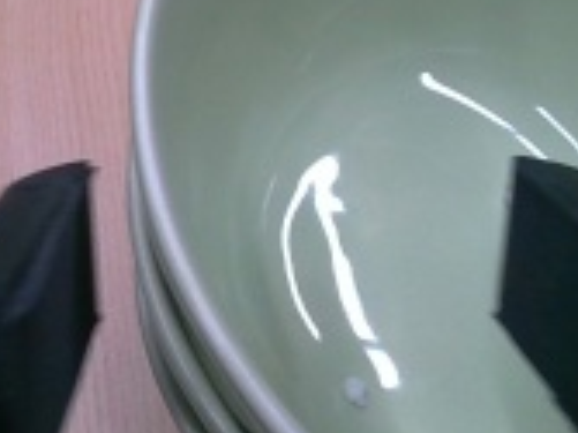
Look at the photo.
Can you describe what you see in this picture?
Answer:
I see a close-up of glossy green bowls stacked together on a pinkish-brown wood-grain surface, with my dark gripper fingers at either side.
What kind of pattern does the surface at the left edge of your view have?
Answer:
It has a fine, streaky wood-grain pattern.
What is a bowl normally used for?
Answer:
A bowl is normally used for holding or serving food.
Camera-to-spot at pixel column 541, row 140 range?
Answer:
16.3 centimetres
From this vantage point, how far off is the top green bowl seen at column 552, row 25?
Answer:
15.0 centimetres
